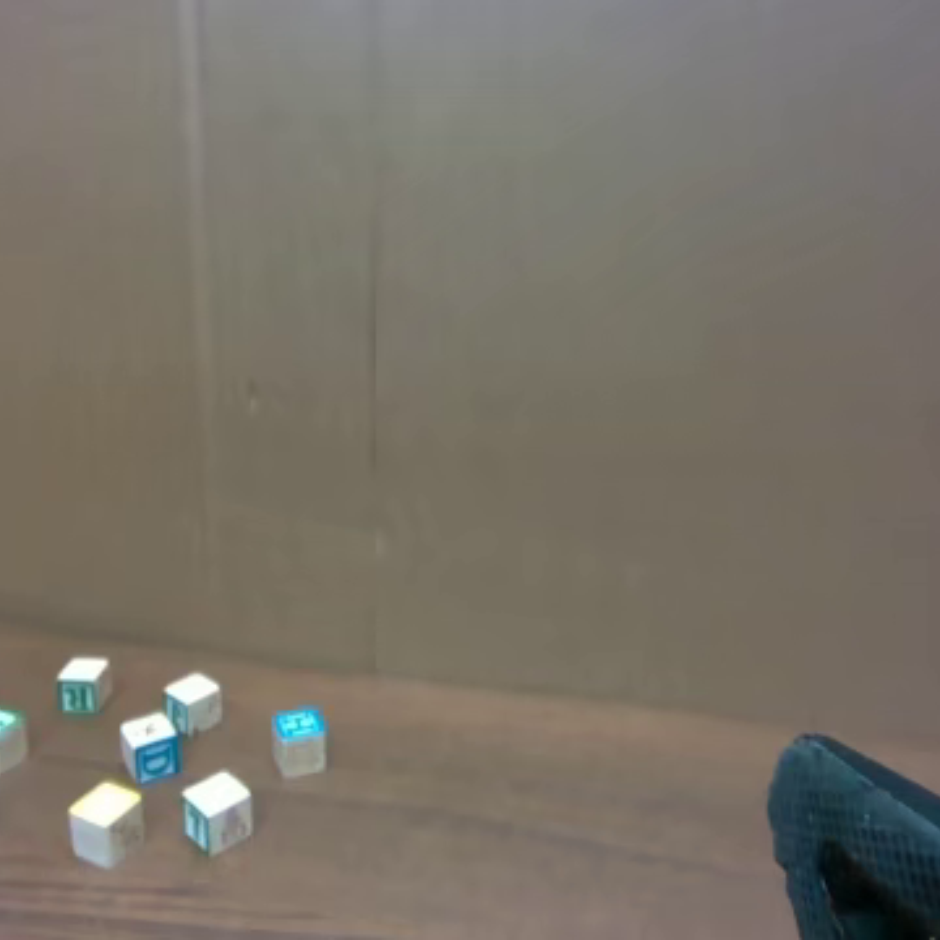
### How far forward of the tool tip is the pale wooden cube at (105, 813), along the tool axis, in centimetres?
28.4cm along the approach axis.

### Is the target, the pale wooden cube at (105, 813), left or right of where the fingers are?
It's left for the pale wooden cube at (105, 813).

